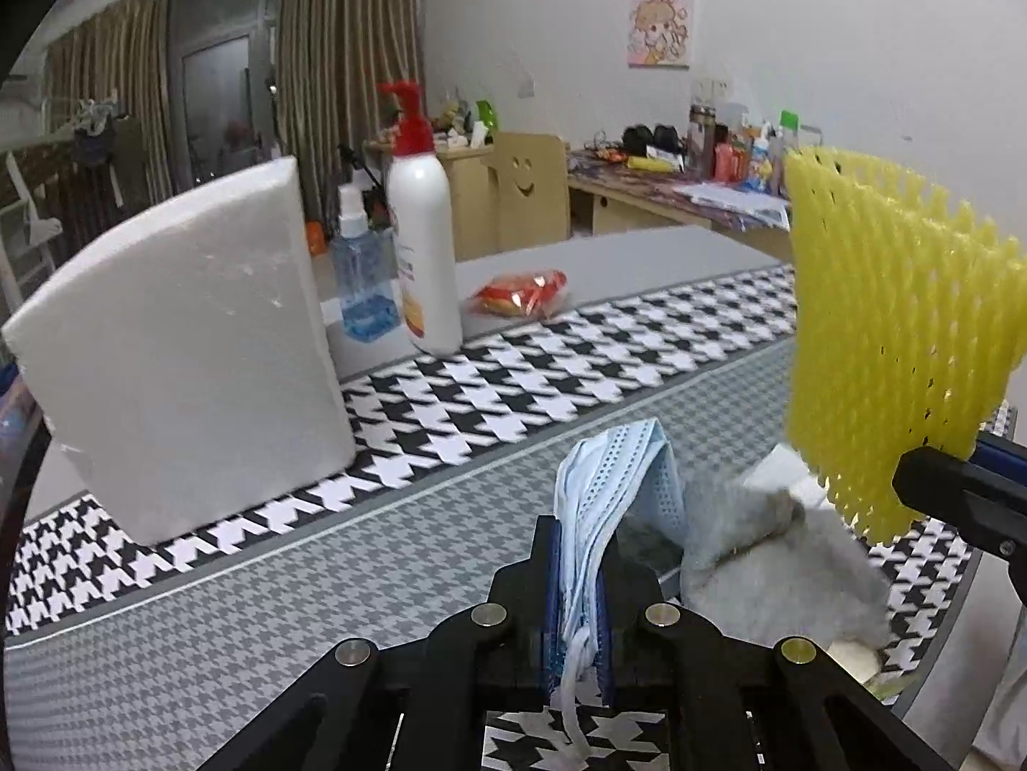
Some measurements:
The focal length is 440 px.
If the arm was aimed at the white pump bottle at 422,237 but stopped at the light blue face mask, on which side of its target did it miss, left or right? right
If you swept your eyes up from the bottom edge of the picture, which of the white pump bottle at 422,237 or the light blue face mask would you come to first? the light blue face mask
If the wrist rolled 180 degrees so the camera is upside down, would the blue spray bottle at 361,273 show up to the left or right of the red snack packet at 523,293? right
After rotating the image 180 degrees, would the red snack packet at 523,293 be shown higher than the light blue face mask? no
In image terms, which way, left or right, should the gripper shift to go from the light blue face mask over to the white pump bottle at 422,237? left
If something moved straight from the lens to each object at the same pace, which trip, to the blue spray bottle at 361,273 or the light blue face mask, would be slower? the blue spray bottle
